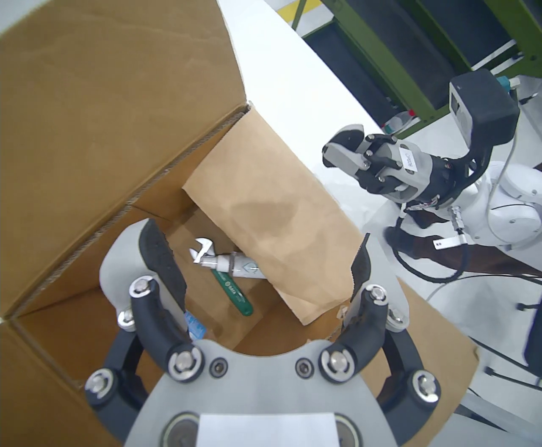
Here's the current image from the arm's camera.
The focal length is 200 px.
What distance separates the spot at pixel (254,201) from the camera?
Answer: Roughly 23.2 centimetres from the viewpoint.
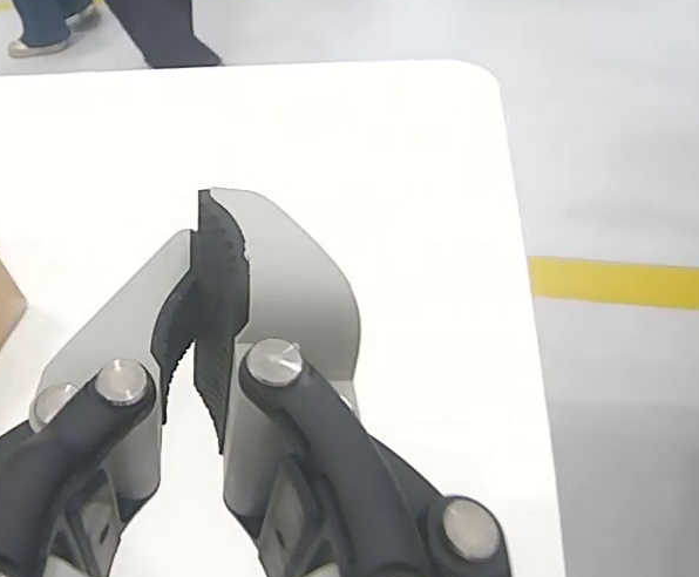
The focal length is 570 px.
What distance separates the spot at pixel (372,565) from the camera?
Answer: Roughly 6.6 centimetres from the viewpoint.
